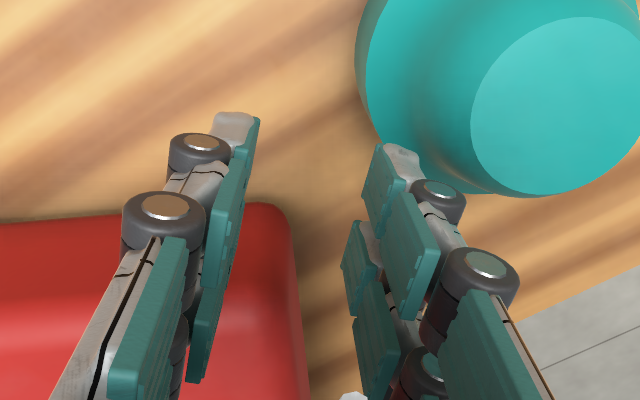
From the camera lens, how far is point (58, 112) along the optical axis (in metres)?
0.239

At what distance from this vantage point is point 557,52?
14.8 cm

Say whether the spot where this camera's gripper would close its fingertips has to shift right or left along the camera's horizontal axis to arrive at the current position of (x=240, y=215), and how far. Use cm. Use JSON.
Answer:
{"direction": "left", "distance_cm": 2.0}

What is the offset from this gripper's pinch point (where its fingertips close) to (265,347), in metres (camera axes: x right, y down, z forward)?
(-0.016, 0.047, 0.044)

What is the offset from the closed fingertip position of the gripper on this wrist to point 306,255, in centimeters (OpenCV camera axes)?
(-0.3, 2.2, 13.1)

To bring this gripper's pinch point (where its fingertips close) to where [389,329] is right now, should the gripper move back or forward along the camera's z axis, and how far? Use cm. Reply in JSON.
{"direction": "back", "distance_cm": 2.5}

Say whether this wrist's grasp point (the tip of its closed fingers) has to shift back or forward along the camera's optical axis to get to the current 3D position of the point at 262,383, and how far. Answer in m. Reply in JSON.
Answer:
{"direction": "forward", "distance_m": 0.051}

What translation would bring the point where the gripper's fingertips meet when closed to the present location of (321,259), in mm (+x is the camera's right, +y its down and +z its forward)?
(6, 25, 133)

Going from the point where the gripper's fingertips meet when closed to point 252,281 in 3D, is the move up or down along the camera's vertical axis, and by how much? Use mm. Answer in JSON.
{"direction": "down", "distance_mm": 23}

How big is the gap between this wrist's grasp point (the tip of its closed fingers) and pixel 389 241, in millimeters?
31

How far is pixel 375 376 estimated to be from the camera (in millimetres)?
122

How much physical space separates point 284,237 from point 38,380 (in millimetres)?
111

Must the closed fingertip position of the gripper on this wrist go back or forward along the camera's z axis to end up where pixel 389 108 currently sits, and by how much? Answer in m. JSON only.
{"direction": "forward", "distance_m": 0.052}

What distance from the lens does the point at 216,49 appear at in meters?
0.229

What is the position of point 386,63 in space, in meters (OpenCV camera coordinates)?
(0.025, -0.052, 0.194)

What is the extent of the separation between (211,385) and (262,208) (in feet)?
0.275

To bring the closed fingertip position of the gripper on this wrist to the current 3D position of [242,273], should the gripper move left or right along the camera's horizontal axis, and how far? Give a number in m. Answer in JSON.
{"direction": "left", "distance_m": 0.025}

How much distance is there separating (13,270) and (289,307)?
116 mm

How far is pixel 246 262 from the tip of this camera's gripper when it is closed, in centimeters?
6.3

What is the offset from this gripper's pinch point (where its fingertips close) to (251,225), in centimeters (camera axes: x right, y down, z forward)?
(-2.6, 0.3, 8.2)
